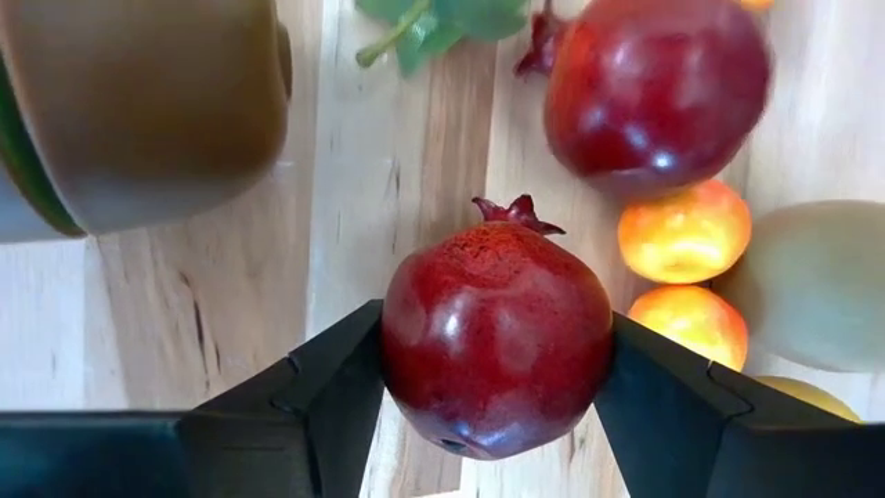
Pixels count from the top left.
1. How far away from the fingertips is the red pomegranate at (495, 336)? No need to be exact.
around 30mm
